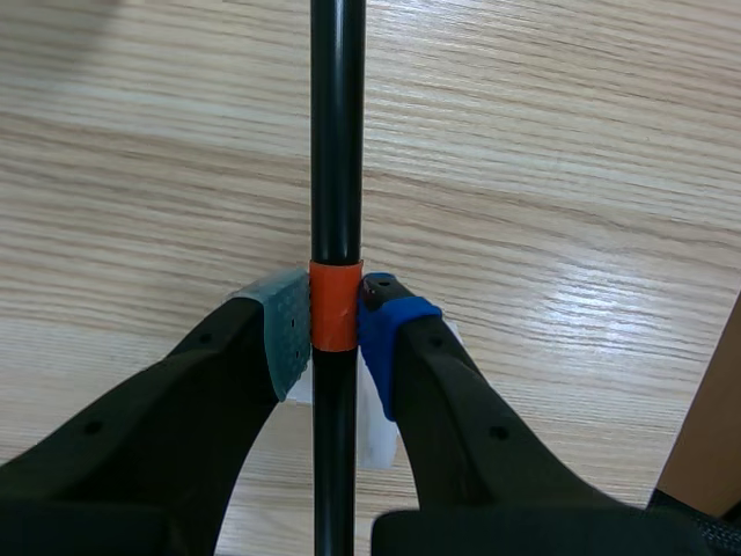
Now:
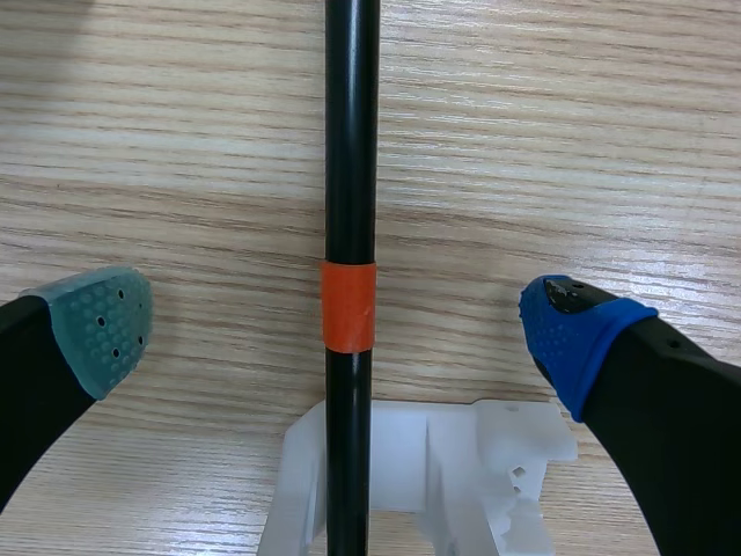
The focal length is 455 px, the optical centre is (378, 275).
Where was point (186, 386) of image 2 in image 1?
[172, 297]
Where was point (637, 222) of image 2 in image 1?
[513, 187]
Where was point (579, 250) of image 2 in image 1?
[473, 206]
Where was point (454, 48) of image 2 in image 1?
[385, 51]
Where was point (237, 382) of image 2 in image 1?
[213, 295]
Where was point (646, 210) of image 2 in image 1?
[519, 178]
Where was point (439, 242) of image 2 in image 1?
[371, 193]
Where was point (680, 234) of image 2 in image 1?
[543, 198]
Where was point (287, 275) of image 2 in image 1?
[257, 211]
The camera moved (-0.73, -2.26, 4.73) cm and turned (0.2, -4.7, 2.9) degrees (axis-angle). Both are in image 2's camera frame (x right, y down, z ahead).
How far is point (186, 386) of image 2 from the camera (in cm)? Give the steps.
Match in image 1: (172, 297)
Lens distortion: small
Corrected for the turn = (172, 297) rotated by (-0.2, 4.7, -2.9) degrees = (217, 307)
Disparity in y = 307 - 386 = -79 px
Pixels from centre = 307 - 275 = 32 px
Depth = (focal length * move down - pixels from centre * move ahead) / disparity = (455 * (-2.26) - 32 * 4.73) / (-79) = (-1028.3 - 151.36) / (-79) = -1179.66 / (-79) = 14.9 cm
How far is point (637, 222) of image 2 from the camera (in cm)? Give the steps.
Match in image 1: (513, 187)
Lens distortion: small
Corrected for the turn = (513, 187) rotated by (-0.2, 4.7, -2.9) degrees = (550, 178)
Disparity in x = 550 - 637 = -87 px
Pixels from centre = 550 - 378 = 172 px
Depth = (focal length * move right - pixels from centre * move ahead) / disparity = (455 * (-0.73) - 172 * 4.73) / (-87) = (-332.15 - 813.56) / (-87) = -1145.71 / (-87) = 13.2 cm
